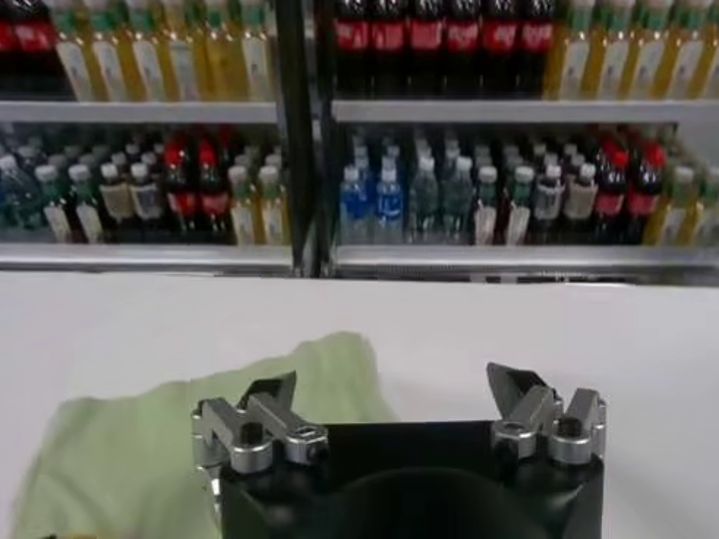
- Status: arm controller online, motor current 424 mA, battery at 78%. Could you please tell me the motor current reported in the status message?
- 424 mA
- Verify: the spot @ (x=144, y=438) has smaller depth from the camera than point (x=448, y=49).
- Yes.
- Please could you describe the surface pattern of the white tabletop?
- The white tabletop looks plain, with no visible pattern.
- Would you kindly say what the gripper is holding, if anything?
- The gripper does not appear to be holding anything.
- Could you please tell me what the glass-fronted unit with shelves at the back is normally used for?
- It is normally used for keeping drinks cold and on display.
